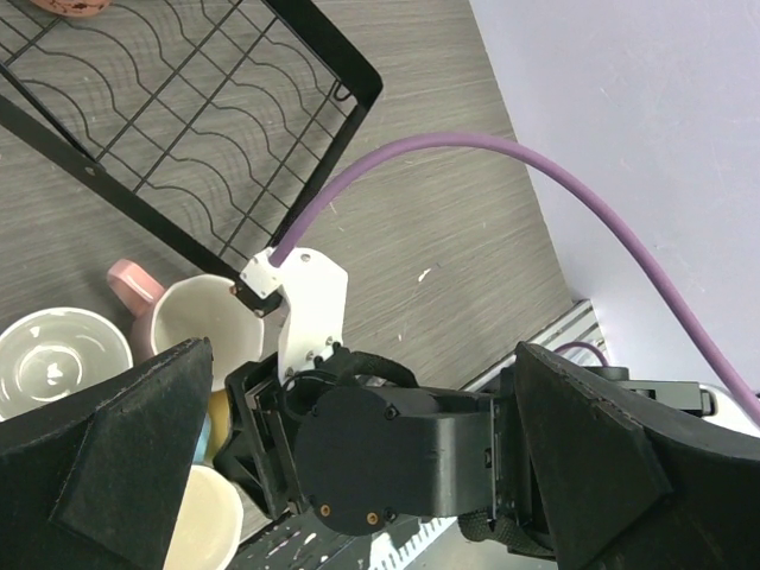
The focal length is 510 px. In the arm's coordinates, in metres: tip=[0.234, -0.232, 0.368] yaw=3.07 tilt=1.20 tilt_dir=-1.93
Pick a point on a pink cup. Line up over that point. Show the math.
Pink cup: at (190, 311)
Spot straight below the gripper: (118, 390)
Error right in the image ≈ 0.023 m
Error up in the image ≈ 0.054 m
Image right, in the arm's axes = (cos(yaw), sin(yaw)) = (cos(3.07), sin(3.07)) = (-0.997, 0.072)
Image up, in the arm's axes = (-sin(yaw), cos(yaw)) = (-0.072, -0.997)
Move = error right * image right + error up * image up = 0.023 * (-0.997, 0.072) + 0.054 * (-0.072, -0.997) = (-0.027, -0.052) m
New position = tip + move = (0.234, -0.232) + (-0.027, -0.052) = (0.207, -0.284) m
Distance to move = sqrt((-0.027)^2 + (-0.052)^2) = 0.059 m
Lined up already (within 0.02 m)? 0.059 >= 0.02, so no
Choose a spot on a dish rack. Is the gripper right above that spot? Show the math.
Dish rack: at (194, 101)
Spot straight below the gripper: (118, 390)
Error right in the image ≈ 0.030 m
Error up in the image ≈ 0.266 m
Image right, in the arm's axes = (cos(yaw), sin(yaw)) = (cos(3.07), sin(3.07)) = (-0.997, 0.072)
Image up, in the arm's axes = (-sin(yaw), cos(yaw)) = (-0.072, -0.997)
Move = error right * image right + error up * image up = 0.030 * (-0.997, 0.072) + 0.266 * (-0.072, -0.997) = (-0.049, -0.263) m
New position = tip + move = (0.234, -0.232) + (-0.049, -0.263) = (0.185, -0.495) m
Distance to move = sqrt((-0.049)^2 + (-0.263)^2) = 0.268 m
Lined up (within 0.02 m)? 0.268 >= 0.02, so no
